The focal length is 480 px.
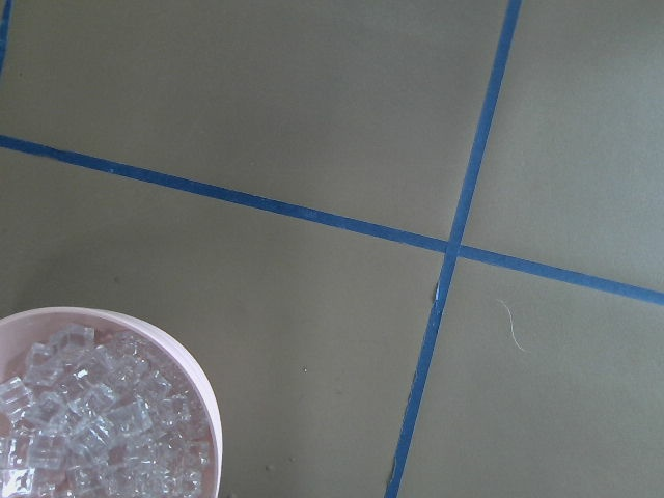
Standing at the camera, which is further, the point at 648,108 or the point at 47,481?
the point at 648,108

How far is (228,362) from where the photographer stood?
404mm

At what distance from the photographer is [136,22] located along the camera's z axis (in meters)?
0.396

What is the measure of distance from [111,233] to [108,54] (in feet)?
0.488

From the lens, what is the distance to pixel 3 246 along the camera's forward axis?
402mm

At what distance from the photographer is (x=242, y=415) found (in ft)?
1.329

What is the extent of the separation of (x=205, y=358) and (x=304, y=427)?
10.2 centimetres

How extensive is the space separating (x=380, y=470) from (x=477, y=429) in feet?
0.293

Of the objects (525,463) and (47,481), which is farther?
(525,463)

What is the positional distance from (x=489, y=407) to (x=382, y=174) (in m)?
0.215

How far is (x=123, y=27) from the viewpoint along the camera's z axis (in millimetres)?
396

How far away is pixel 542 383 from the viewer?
0.402 metres

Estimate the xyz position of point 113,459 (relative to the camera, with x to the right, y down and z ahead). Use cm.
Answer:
(-16.2, 15.6, 35.3)

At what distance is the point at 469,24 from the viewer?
393 millimetres

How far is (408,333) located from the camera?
1.318 feet

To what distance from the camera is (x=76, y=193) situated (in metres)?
0.401

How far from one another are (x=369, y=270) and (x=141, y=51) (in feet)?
0.860

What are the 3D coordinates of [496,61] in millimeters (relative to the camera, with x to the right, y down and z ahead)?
(134, -153, 394)

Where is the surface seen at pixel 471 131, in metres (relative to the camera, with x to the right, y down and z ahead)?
(0.114, -0.096, 0.396)
